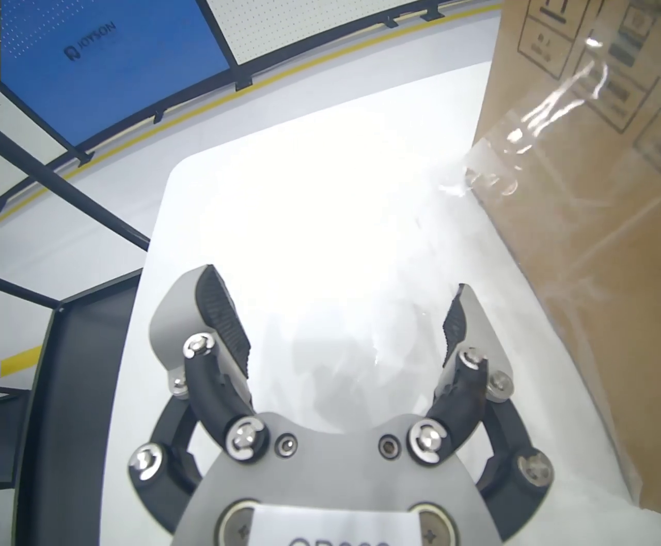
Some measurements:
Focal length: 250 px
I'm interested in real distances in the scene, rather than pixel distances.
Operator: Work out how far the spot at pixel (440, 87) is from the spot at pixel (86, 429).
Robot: Roughly 78.7 cm.
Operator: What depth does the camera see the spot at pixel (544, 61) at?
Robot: Roughly 10.1 cm.
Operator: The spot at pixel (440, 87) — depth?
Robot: Roughly 27.6 cm.
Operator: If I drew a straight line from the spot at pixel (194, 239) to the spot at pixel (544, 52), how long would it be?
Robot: Roughly 29.9 cm.
